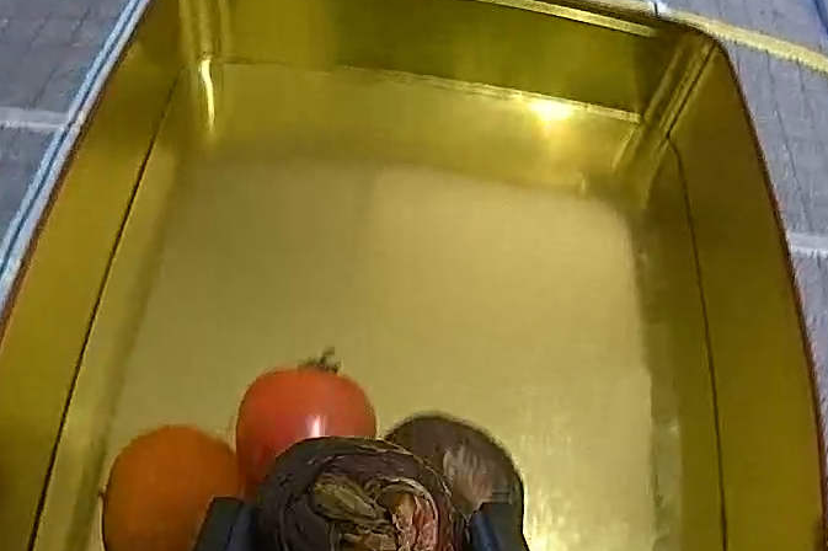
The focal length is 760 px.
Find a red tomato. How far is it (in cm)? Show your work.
Position in the image: (289, 404)
Endpoints: (235, 439), (360, 388)
Size in pixels = √((360 − 235)² + (439 − 388)²) = 135 px
Real size ≈ 2.9 cm
Depth = focal length × real size / size in pixels = 760 × 2.9 / 135 = 16.3 cm
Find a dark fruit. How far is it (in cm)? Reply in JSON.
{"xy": [357, 531], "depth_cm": 10.8}
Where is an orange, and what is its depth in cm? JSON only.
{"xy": [159, 492], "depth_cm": 14.1}
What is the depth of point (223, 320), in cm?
20.1
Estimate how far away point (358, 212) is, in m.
0.221
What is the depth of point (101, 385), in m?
0.188
